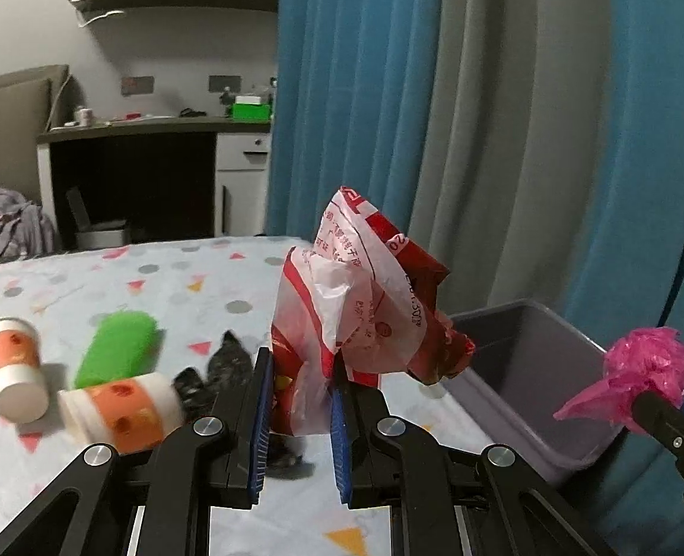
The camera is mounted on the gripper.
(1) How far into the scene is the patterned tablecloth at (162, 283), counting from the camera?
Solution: 458 millimetres
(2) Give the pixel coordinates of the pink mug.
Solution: Not in this picture
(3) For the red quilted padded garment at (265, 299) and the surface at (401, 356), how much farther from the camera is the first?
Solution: Not in this picture
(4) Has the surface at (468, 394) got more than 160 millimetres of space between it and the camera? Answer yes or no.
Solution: Yes
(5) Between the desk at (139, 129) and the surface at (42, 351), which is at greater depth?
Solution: The desk at (139, 129)
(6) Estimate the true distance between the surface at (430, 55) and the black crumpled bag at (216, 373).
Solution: 557 millimetres
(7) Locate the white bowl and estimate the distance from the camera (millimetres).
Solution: Not in view
